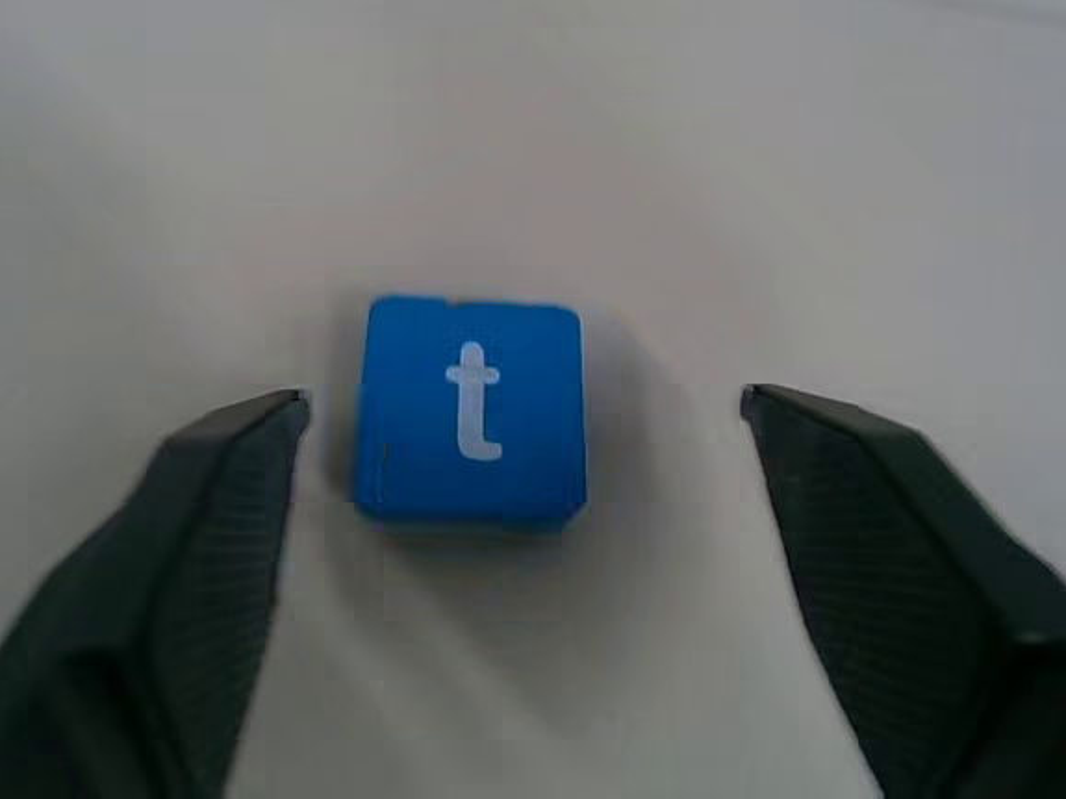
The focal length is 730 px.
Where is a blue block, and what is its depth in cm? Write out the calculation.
Location: (471, 410)
Edge pixels: (360, 408), (582, 421)
Size in the image = sqrt((582 - 360)^2 + (421 - 408)^2) = 222 px
Real size: about 3.2 cm
Distance from the camera = focal length * real size / size in the image = 730 * 3.2 / 222 = 10.5 cm
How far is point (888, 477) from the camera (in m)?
0.069
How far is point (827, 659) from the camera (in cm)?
7.9
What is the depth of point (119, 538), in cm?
6.2
